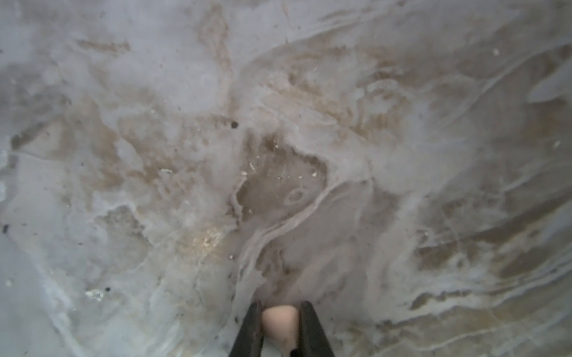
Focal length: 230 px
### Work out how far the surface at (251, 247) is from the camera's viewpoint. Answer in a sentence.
It's 3.6 inches away.

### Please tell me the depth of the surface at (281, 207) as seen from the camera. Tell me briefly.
3.6 inches, roughly.

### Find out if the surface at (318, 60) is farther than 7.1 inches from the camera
No.

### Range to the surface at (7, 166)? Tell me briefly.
Close to 3.4 inches.

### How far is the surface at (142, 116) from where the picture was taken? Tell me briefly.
Roughly 3.3 inches.

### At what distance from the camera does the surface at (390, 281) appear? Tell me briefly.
Depth: 3.8 inches.

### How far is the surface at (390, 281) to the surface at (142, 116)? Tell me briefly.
About 4.5 inches apart.

